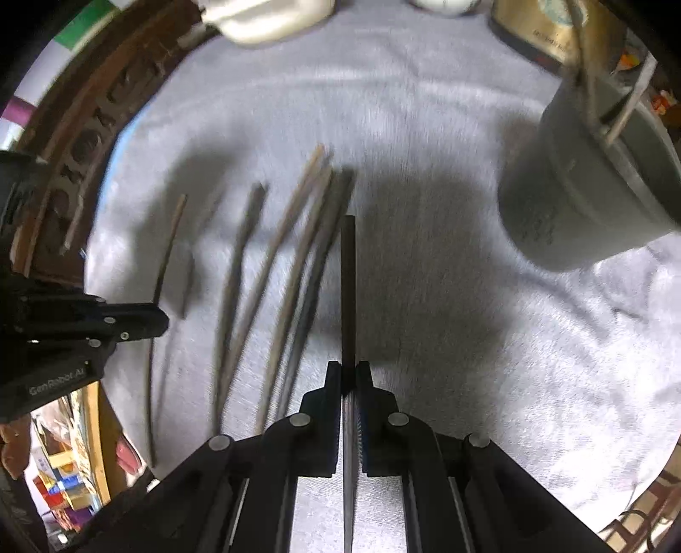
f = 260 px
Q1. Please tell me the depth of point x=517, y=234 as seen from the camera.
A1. Looks like 12.9 centimeters.

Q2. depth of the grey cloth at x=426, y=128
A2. Around 14.9 centimeters.

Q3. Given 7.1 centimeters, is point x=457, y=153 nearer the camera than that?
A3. no

